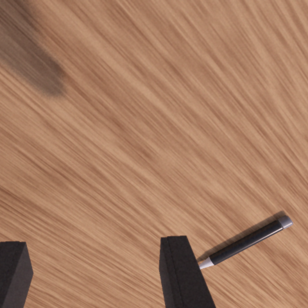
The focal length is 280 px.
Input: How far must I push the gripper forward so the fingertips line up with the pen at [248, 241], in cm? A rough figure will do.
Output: 8 centimeters
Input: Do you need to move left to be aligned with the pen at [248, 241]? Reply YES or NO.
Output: NO
